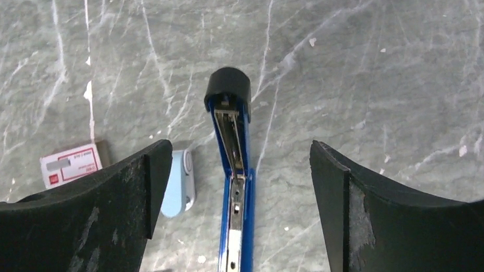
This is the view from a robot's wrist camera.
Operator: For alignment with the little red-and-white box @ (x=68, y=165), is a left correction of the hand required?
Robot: yes
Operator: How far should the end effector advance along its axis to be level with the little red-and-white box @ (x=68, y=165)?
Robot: 7.3cm
